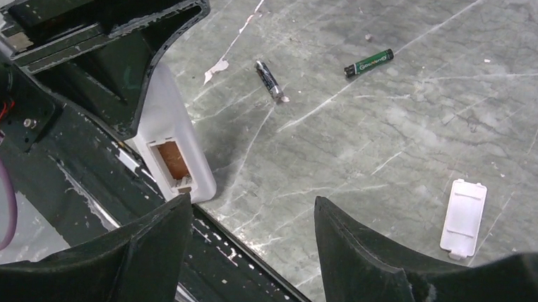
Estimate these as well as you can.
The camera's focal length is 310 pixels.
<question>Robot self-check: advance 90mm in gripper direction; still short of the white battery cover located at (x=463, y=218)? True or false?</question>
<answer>false</answer>
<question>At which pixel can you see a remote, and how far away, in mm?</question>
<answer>(x=166, y=112), 231mm</answer>
